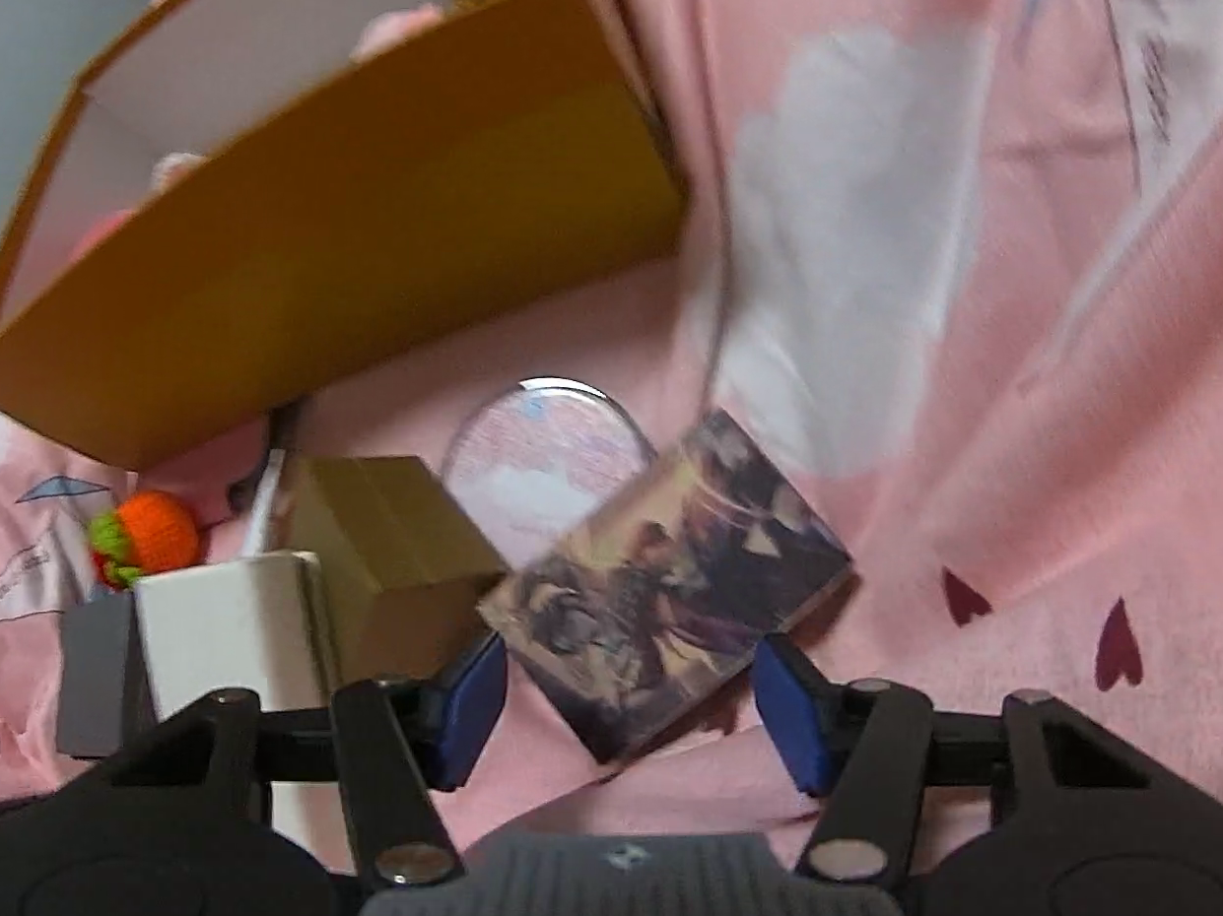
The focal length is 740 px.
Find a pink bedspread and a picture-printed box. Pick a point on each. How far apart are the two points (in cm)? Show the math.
Pink bedspread: pixel (1090, 226), depth ≈ 12.3 cm
Picture-printed box: pixel (666, 590), depth ≈ 19.3 cm
Gap across the image ≈ 11.7 cm
Depth gap = 19.3 − 12.3 = 7.0 cm
Straight-line distance = √(gap across the image² + depth gap²) = √(11.7² + 7.0²) = 13.6 cm
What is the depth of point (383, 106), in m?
0.168
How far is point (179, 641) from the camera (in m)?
0.186
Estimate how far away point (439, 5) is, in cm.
32.9
